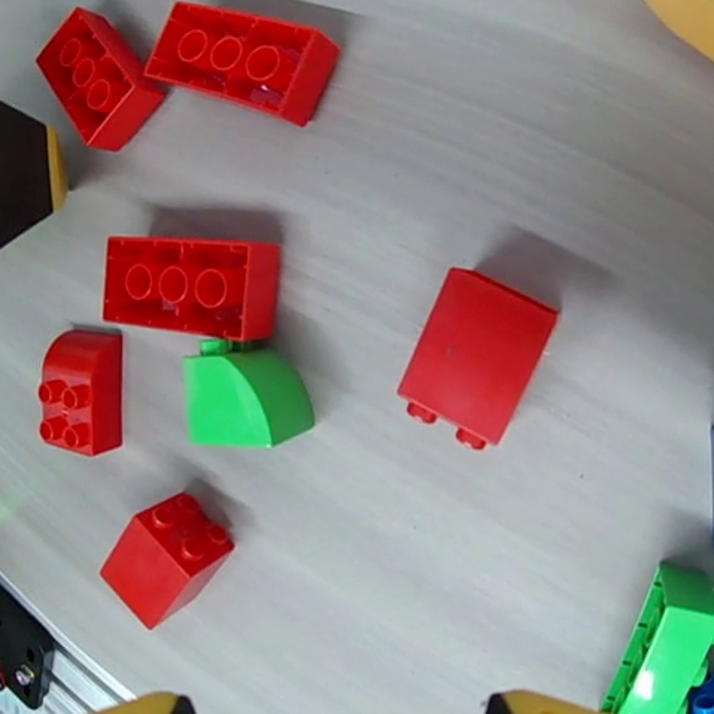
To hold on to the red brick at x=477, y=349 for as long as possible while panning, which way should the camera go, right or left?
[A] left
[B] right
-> [B] right
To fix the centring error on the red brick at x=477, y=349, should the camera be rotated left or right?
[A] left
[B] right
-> [B] right
